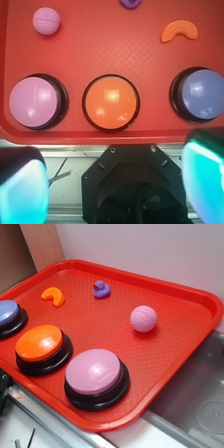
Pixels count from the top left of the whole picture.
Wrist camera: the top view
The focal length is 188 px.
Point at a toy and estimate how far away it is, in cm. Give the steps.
Pixel: (178, 30)
Edges: (161, 32), (197, 28)
Span in pixels = √((197 - 161)² + (32 - 28)²) = 36 px
True span ≈ 5.9 cm
Depth = focal length × true span / span in pixels = 188 × 5.9 / 36 = 30.8 cm
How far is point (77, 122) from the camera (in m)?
0.297
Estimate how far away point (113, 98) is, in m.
0.260
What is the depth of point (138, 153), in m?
0.278
